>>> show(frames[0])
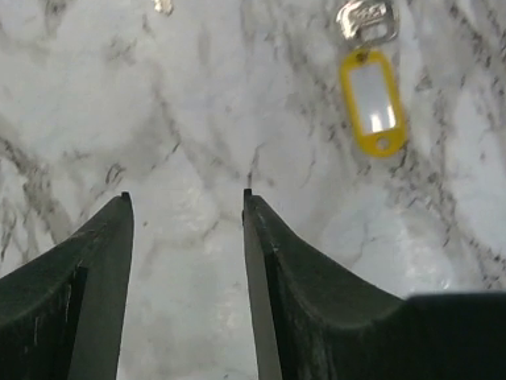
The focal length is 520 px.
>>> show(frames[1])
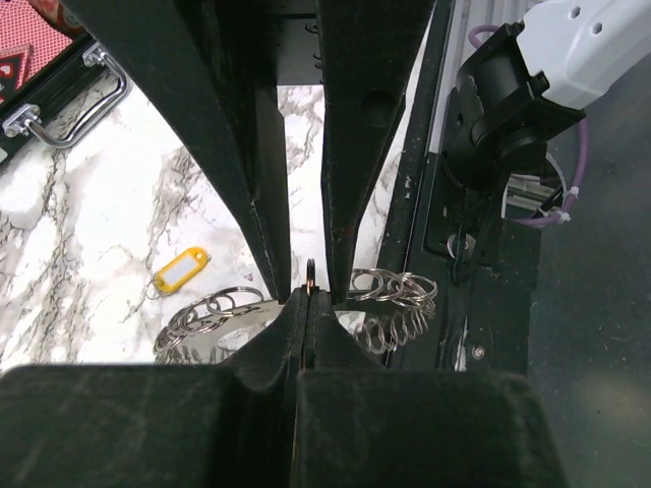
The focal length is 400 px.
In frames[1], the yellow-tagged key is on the left.
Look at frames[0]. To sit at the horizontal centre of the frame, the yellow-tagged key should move left.
